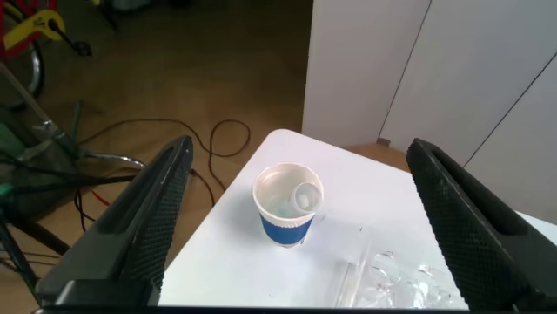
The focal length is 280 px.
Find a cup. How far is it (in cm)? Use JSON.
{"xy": [289, 207], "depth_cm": 31.9}
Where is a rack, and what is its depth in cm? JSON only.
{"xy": [392, 279], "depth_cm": 30.6}
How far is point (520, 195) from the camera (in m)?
1.073
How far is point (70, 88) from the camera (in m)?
1.913
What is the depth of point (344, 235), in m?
0.370
